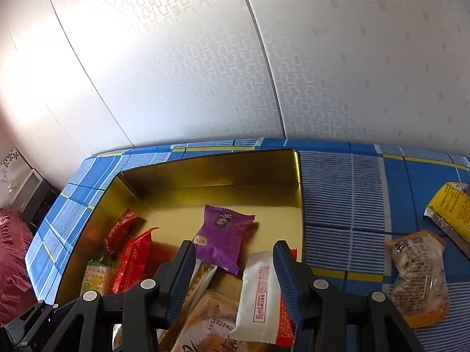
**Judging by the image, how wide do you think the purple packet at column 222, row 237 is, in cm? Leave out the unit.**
5.0

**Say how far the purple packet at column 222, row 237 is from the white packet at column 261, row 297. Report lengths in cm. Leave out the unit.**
7.7

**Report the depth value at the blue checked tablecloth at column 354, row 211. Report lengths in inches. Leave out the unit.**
8.2

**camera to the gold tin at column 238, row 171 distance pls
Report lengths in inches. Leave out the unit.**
10.9

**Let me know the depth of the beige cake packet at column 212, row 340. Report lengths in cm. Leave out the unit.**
13.8

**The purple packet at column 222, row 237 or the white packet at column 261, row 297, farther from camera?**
purple packet

